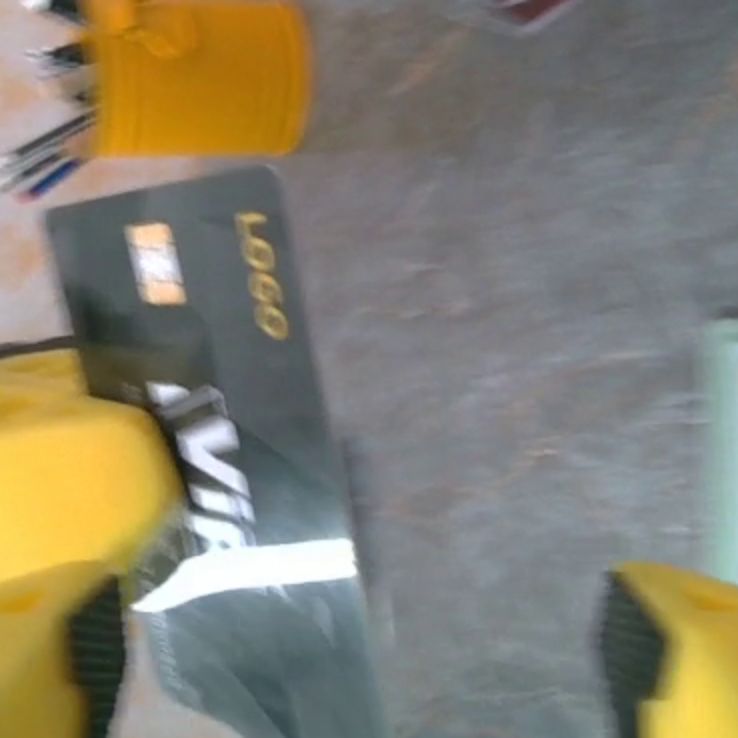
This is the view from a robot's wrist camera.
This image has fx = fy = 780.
left or right for the black card at pixel (177, 273)
Answer:
left
